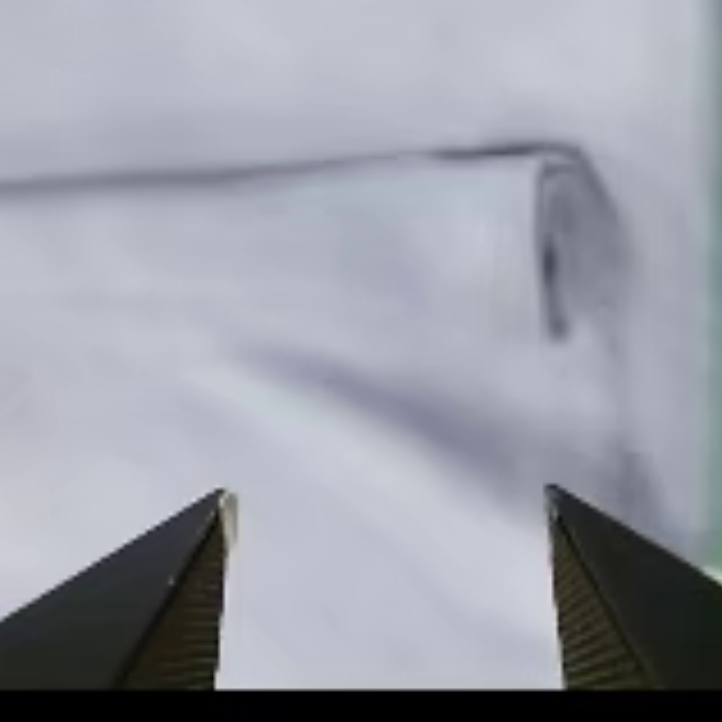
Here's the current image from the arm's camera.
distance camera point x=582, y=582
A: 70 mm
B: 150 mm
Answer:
B
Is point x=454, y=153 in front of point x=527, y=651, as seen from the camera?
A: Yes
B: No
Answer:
A
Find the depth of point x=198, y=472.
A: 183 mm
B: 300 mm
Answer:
B
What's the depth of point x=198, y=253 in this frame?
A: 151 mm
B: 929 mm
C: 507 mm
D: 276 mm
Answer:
D
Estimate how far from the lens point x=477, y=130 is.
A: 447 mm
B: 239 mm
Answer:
B
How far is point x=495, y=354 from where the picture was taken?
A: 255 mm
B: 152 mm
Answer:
A
